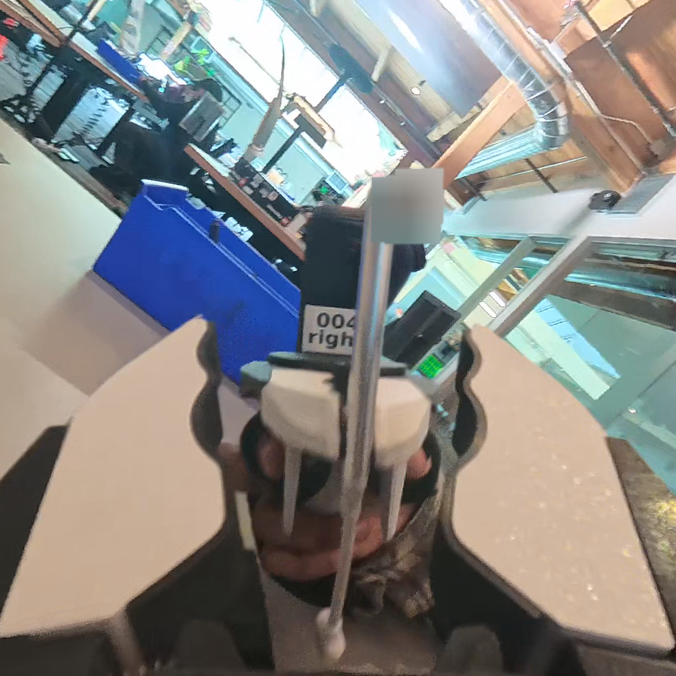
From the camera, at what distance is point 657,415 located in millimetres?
3505

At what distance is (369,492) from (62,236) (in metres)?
0.45

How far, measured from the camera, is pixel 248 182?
6.450 feet

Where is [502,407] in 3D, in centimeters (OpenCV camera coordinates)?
(3.1, 1.4, 9.5)

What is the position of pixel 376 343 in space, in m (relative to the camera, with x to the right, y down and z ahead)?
(0.011, 0.003, 0.140)

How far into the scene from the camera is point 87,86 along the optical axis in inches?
154.20

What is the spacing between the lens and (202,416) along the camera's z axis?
0.09 m

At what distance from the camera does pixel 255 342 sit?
21.29 inches

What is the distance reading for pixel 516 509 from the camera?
2.93 inches

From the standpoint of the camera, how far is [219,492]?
76 mm

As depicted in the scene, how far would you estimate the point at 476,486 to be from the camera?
0.257 ft

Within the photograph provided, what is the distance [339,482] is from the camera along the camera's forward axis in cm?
23.0

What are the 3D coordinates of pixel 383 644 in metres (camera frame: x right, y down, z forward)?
(0.033, 0.218, 0.348)

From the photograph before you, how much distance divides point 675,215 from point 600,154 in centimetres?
91.7
